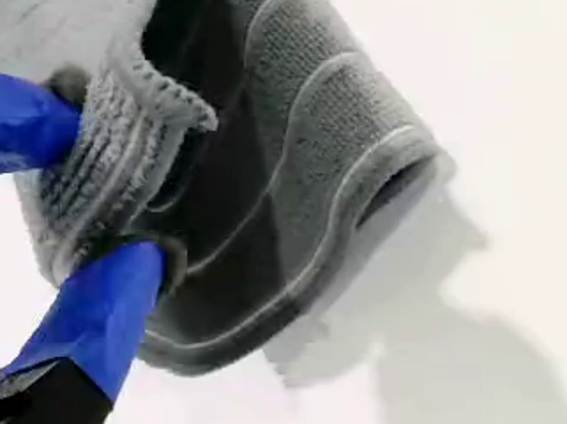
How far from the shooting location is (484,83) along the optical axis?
0.171 meters

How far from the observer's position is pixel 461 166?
0.174 metres

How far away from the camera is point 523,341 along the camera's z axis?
0.554ft

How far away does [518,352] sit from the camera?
0.169 m

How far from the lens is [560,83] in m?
0.163

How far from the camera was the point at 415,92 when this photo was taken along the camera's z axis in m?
0.178

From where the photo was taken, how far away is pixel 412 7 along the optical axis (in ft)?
0.583

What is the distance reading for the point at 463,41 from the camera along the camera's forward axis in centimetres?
17.3
